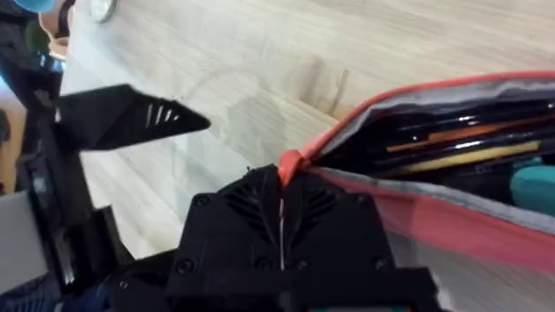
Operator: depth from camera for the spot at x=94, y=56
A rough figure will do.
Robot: roughly 58 centimetres
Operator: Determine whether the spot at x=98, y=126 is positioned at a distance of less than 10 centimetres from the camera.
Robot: no
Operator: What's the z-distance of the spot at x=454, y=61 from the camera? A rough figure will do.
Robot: roughly 24 centimetres
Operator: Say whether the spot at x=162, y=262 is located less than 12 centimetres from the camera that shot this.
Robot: no
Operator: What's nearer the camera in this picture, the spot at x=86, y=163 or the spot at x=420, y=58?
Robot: the spot at x=420, y=58
